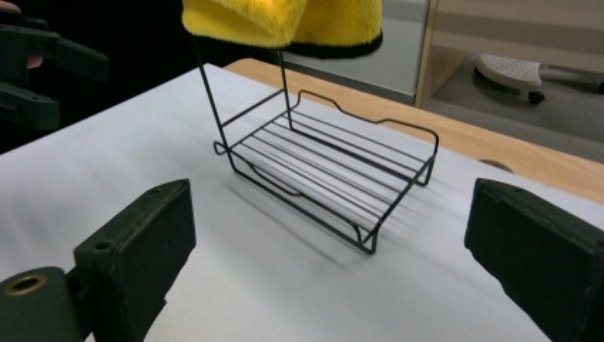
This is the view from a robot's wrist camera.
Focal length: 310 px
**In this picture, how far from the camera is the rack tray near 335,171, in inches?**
14.3 in

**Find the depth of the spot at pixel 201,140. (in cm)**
43.6 cm

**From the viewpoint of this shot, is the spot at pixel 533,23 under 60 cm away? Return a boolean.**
false

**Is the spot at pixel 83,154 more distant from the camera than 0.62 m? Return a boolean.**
false

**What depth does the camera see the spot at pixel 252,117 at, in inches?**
18.4 in

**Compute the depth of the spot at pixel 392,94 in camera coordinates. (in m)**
1.552 m

